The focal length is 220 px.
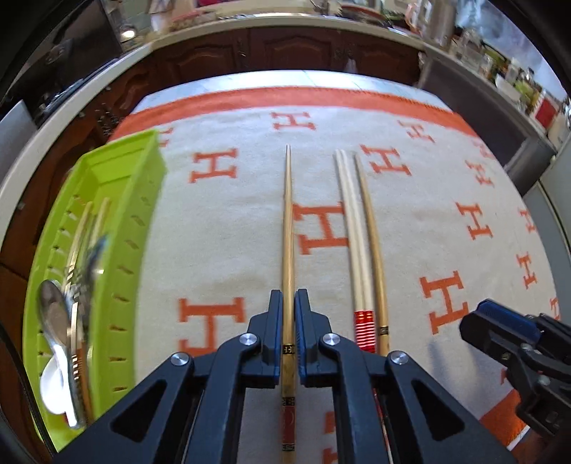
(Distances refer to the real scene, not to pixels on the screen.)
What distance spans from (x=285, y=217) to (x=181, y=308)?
101 millimetres

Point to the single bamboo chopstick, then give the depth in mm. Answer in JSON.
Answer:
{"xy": [287, 221], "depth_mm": 162}

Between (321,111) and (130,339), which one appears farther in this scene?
(321,111)

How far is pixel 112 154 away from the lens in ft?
0.548

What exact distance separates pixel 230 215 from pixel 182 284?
6.5 cm

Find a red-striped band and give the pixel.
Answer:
(364, 330)

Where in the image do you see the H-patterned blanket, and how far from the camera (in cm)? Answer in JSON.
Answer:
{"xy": [446, 221], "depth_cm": 16.9}

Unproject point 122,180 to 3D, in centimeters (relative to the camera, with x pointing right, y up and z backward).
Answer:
(-18.0, 6.8, -19.0)

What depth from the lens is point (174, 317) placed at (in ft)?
0.431

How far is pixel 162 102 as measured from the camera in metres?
0.291

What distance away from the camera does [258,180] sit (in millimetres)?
187

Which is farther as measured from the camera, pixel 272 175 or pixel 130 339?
pixel 272 175

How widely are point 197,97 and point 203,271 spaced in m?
0.296

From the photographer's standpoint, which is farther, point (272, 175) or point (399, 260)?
point (272, 175)

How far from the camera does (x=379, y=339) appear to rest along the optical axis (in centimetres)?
12.3

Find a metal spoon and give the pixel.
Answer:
[54,314]

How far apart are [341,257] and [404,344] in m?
0.079

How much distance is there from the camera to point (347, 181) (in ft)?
0.605

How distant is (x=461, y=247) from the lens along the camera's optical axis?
157 millimetres

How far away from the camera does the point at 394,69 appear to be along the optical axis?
2.121 ft

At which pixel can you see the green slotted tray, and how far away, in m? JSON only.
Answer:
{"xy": [125, 200], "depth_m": 0.122}

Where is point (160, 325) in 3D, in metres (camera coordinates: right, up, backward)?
(-0.086, -0.059, -0.128)
